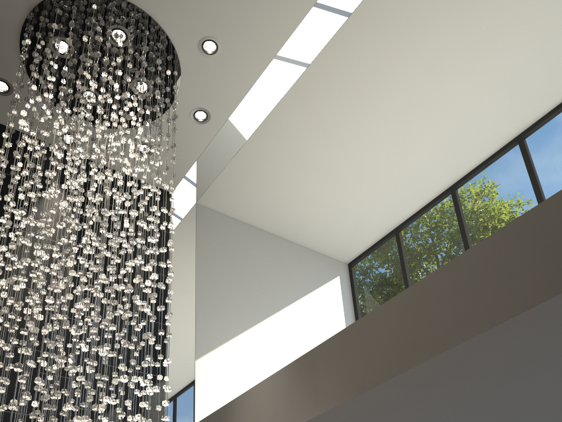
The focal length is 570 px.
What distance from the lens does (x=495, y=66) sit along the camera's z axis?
18.3 ft

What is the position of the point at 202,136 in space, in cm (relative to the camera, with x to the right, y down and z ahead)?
(-77, -70, 598)

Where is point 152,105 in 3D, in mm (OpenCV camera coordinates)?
(-1180, -929, 5667)

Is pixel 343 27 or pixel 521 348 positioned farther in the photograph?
pixel 343 27

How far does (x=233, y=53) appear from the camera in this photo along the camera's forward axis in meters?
5.33

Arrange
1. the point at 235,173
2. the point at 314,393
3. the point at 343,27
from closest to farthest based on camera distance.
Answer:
the point at 314,393 < the point at 343,27 < the point at 235,173

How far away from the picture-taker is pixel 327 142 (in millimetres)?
6141

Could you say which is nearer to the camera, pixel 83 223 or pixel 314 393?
pixel 314 393

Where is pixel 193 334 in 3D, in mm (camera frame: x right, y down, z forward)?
(-875, 1200, 5587)

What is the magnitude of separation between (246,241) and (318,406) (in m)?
3.37

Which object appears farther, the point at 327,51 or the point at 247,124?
the point at 247,124

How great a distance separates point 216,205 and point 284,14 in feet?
7.66

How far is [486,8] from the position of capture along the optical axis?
203 inches

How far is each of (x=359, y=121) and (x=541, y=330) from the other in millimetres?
3475

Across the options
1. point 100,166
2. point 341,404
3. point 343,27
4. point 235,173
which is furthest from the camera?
point 235,173

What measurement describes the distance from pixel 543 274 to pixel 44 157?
3937 millimetres

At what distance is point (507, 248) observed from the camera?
2924 mm

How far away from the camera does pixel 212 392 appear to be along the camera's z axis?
17.4 ft

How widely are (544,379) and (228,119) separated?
12.3ft

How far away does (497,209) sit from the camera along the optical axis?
240 inches

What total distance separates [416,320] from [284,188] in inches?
140

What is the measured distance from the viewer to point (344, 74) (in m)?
5.55

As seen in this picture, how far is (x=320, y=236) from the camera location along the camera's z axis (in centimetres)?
730
